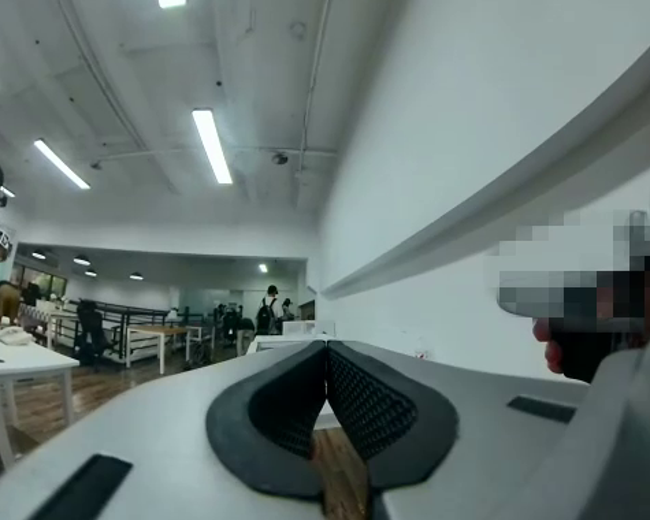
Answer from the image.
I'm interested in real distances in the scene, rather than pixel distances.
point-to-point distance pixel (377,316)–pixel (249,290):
4.16 meters.
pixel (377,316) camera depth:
1.70 meters.
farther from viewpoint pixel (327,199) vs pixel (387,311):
Pixel (327,199).
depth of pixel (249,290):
5.11 meters.
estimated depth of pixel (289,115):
2.04 meters.
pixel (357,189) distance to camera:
1.71 meters.
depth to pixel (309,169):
2.73 meters.
